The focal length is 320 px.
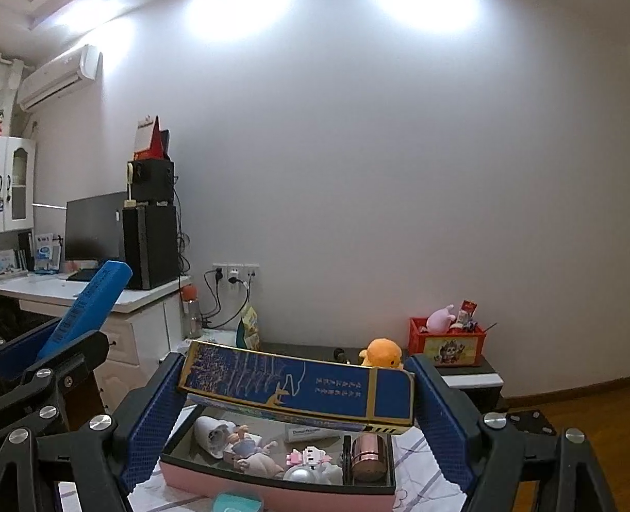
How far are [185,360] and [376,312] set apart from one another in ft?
4.72

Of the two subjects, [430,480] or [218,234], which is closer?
[430,480]

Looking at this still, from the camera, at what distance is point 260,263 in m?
1.51

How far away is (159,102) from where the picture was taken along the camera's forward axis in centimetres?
147.2

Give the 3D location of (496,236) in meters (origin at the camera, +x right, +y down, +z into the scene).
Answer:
(0.891, -0.106, 1.378)

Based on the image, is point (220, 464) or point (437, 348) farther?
point (437, 348)

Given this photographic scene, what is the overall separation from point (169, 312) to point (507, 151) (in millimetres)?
1803

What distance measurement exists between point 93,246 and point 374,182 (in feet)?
4.89

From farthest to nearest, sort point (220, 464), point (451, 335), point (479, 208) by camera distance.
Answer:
1. point (479, 208)
2. point (451, 335)
3. point (220, 464)

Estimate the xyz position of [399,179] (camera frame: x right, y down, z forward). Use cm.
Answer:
(38.8, -35.1, 140.1)

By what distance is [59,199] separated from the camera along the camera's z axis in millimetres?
1624

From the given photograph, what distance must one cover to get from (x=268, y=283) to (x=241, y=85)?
40.06 inches

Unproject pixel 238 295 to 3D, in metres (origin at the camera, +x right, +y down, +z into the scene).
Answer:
(-0.373, 0.193, 1.517)

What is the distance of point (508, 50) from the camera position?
123.9 centimetres

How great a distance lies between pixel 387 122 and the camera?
1374 mm

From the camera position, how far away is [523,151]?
131.1cm

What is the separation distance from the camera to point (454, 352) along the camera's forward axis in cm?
123.9

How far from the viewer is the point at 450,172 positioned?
4.499 feet

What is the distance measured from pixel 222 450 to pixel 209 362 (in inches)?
13.97

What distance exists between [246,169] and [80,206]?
99.1cm

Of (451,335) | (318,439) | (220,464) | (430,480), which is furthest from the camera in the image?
(451,335)

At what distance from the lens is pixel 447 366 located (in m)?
1.25

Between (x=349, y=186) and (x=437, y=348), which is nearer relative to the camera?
(x=437, y=348)
